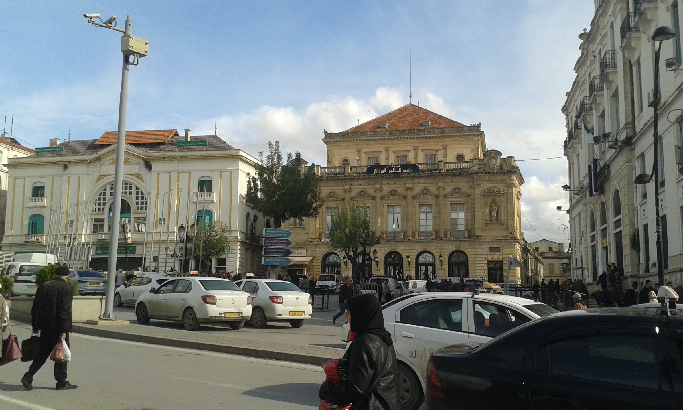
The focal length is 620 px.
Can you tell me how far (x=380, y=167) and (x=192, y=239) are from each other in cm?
1944

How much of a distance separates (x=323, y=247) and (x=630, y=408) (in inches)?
2162

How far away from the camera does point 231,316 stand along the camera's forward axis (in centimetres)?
1764

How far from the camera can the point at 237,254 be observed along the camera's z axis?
5570 cm

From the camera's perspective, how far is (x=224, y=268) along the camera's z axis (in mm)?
55934

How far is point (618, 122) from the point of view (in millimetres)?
32354

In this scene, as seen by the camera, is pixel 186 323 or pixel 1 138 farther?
pixel 1 138

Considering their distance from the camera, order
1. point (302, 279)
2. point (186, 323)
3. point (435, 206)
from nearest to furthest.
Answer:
point (186, 323)
point (302, 279)
point (435, 206)

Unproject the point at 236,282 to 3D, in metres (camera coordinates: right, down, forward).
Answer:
(-3.65, 2.67, 21.44)

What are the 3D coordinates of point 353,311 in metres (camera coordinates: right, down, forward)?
(0.09, 0.74, 4.29)

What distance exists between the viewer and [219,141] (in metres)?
61.2

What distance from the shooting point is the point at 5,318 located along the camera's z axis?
21.8 ft

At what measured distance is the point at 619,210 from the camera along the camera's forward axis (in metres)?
31.6

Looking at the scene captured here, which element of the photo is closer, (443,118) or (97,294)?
(97,294)

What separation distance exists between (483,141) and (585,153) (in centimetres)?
2403

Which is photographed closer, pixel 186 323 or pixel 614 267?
pixel 186 323

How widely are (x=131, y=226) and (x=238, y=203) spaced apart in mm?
10455

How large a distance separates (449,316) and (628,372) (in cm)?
407

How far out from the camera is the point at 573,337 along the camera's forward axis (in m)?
4.42

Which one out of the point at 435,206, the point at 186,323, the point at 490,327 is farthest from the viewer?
the point at 435,206

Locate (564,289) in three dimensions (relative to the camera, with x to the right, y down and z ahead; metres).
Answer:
(9.51, 3.60, 26.28)

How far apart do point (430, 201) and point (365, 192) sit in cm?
624

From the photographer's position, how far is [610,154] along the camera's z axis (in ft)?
109
